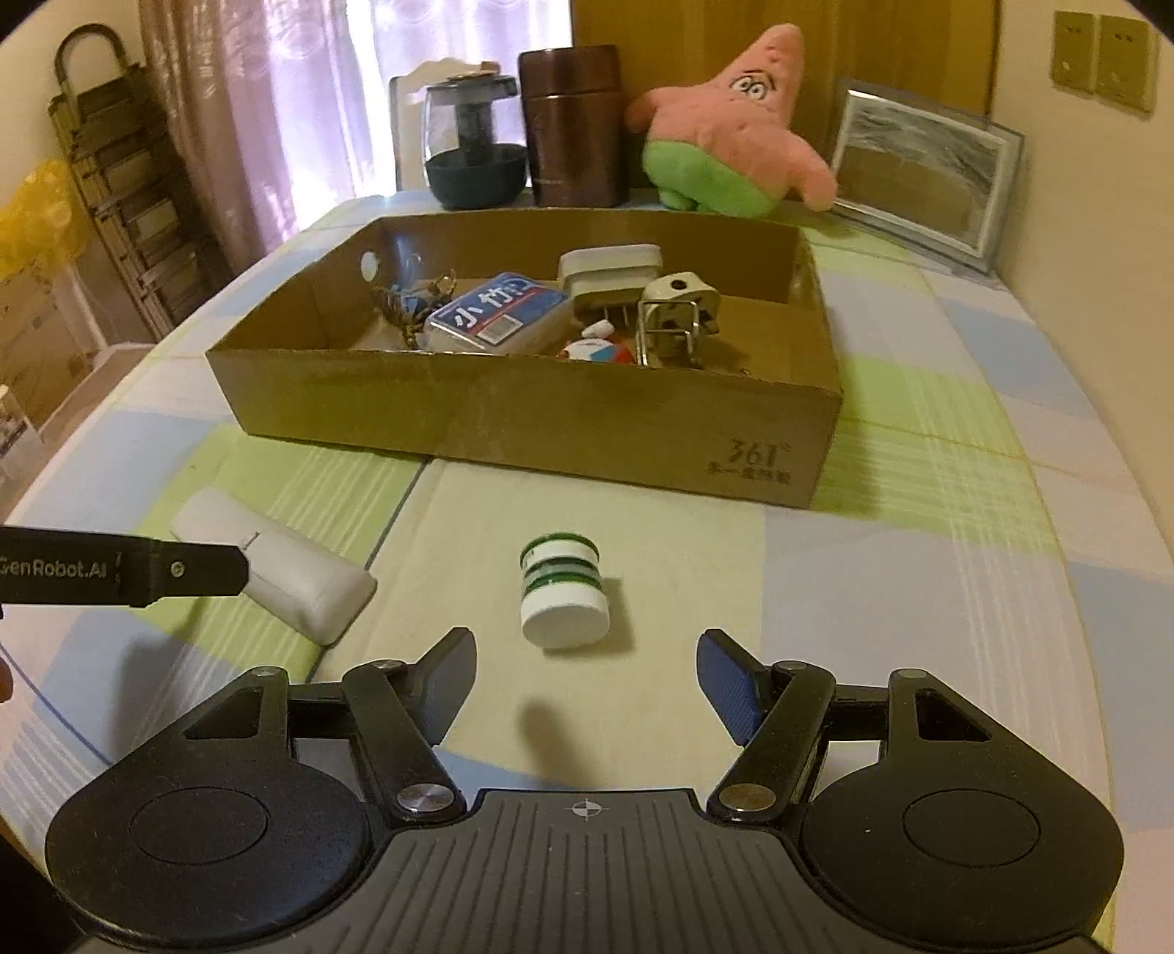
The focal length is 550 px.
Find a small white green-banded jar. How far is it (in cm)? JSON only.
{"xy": [564, 601], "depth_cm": 18.4}
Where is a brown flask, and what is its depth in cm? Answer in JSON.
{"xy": [572, 94], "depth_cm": 44.8}
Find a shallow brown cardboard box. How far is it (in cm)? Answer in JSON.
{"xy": [748, 425], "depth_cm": 21.6}
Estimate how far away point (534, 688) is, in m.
0.19
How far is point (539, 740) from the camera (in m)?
0.18
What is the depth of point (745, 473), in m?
0.23
